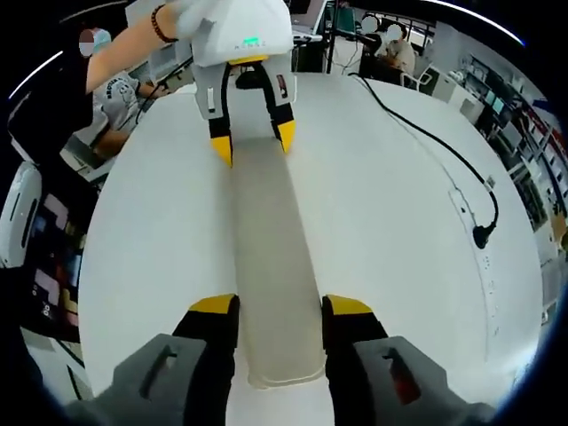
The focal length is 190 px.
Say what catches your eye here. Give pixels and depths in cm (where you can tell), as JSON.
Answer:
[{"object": "black cable", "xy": [447, 149]}, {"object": "round white table", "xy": [390, 222], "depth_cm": 18.0}]

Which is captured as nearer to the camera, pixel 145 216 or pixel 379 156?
pixel 145 216

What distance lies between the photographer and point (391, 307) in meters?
0.135

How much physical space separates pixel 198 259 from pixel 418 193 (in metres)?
0.273

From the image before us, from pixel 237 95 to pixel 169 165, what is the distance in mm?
217

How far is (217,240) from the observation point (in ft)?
0.560

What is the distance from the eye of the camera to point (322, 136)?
0.252 metres

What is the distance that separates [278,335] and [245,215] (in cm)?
8.7

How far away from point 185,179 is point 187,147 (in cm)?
6.8

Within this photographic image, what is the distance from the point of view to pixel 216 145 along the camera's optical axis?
18.4 cm

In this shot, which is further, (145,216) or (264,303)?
(145,216)

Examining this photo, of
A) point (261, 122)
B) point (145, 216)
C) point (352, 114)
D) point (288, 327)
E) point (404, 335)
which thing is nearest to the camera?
point (288, 327)

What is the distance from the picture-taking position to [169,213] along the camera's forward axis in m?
0.186

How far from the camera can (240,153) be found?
0.630 feet

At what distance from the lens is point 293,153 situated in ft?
0.755

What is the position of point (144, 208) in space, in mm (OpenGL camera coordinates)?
(-174, 5, -190)

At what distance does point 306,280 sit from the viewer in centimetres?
11.2

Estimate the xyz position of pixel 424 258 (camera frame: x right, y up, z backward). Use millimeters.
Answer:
(157, -51, -157)
